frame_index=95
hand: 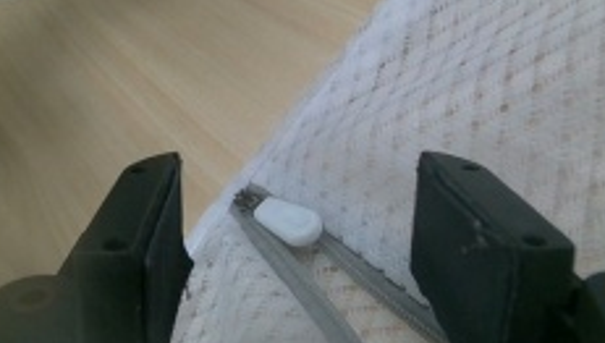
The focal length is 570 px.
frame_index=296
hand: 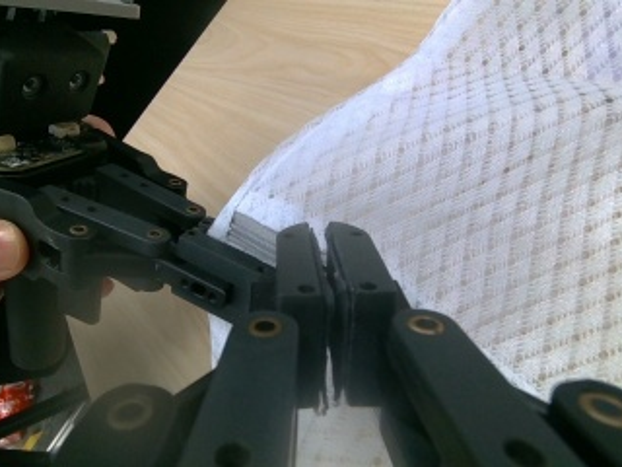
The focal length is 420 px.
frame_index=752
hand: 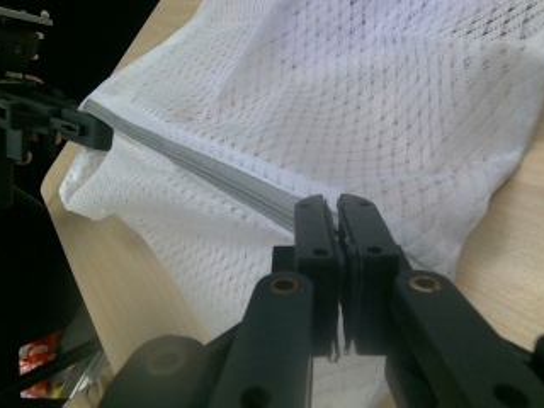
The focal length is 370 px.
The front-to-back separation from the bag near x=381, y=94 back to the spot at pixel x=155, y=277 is 0.09m.
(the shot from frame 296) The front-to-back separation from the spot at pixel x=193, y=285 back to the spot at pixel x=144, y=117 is 0.24m.
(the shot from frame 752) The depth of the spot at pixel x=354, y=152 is 0.17m.
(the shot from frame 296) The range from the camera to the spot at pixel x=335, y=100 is 0.24m.
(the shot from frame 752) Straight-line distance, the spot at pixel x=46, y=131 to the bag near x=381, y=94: 0.20m.
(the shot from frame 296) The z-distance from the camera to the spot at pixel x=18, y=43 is 0.13m.
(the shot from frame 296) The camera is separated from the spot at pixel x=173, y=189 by 0.17m.
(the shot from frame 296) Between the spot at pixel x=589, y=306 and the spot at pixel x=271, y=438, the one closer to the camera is the spot at pixel x=271, y=438.
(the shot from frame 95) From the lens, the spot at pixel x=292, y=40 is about 0.19m away.
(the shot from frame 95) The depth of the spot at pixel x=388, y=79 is 0.16m.
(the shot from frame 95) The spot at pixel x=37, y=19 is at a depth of 0.26m.
